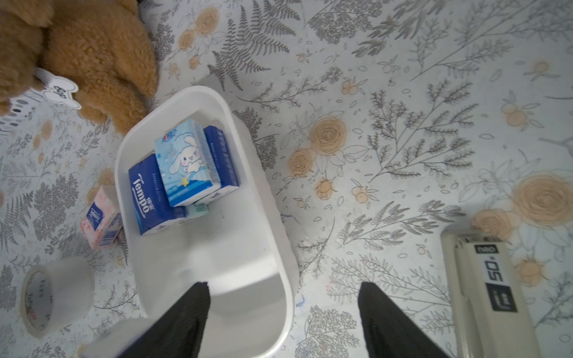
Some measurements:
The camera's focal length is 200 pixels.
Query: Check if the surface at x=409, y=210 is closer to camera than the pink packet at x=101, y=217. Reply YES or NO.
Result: YES
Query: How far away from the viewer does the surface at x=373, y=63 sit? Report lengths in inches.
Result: 8.2 inches
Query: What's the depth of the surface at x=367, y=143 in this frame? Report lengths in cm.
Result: 20.5 centimetres
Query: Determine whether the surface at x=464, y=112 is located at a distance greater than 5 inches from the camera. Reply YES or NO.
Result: YES
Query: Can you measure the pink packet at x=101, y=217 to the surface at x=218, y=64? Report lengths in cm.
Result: 26.3 centimetres
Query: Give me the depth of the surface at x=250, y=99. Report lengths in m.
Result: 0.253 metres
